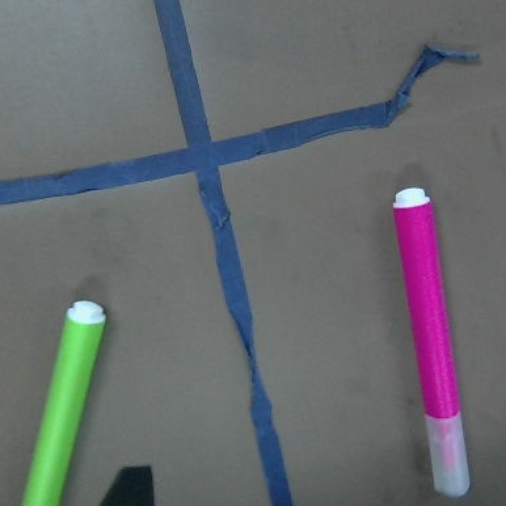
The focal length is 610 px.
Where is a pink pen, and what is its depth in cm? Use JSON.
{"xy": [412, 207], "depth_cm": 24.4}
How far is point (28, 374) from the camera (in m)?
0.266
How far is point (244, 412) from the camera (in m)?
0.270
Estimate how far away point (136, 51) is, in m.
0.245
